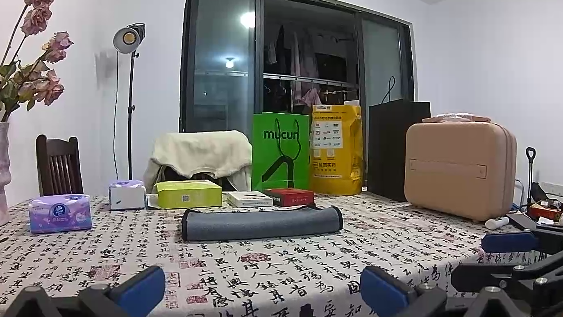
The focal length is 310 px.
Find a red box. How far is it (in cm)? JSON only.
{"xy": [290, 197], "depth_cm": 83.0}
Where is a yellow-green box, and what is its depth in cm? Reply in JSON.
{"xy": [189, 194], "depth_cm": 78.6}
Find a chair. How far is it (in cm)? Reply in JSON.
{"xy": [58, 170], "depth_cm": 112.4}
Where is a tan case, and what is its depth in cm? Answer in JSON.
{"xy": [460, 170], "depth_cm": 62.8}
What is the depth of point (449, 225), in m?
0.59
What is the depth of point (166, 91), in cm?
216.3
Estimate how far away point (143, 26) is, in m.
1.79
